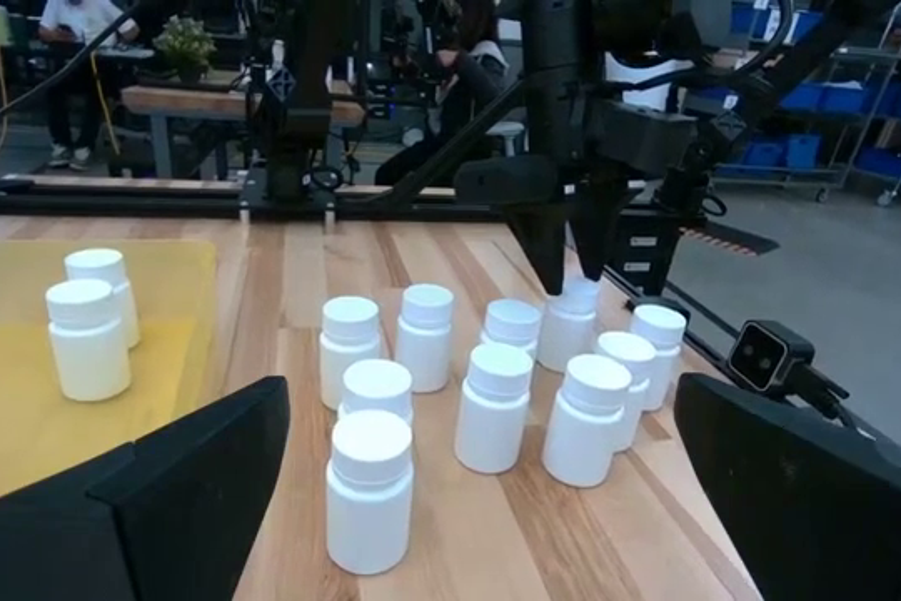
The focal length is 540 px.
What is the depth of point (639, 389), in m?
0.335
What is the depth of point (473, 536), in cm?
28.1
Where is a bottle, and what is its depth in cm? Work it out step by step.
Position in the image: (371, 466)
Opposite edges: (327, 493), (411, 493)
Size in pixels = 411 - 327 = 84 px
Actual size: about 3.7 cm
Depth = focal length * actual size / size in pixels = 540 * 3.7 / 84 = 23.8 cm
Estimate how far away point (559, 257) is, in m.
0.386
